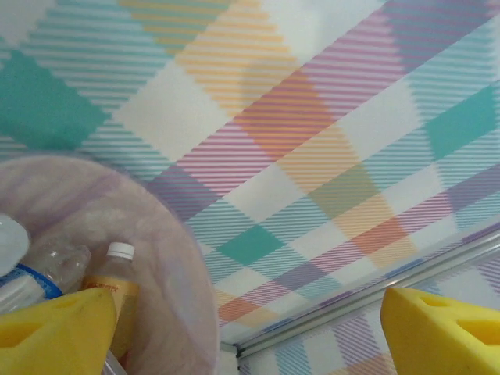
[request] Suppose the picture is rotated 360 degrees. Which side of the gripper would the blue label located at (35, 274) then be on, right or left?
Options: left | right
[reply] left
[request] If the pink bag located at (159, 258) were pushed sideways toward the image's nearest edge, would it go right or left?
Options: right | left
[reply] left
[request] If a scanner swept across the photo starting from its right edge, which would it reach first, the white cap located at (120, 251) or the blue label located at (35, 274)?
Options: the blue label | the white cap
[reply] the white cap
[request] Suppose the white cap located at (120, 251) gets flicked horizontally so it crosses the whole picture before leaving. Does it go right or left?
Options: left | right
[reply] right
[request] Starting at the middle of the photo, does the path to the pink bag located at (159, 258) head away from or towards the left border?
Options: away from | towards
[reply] towards
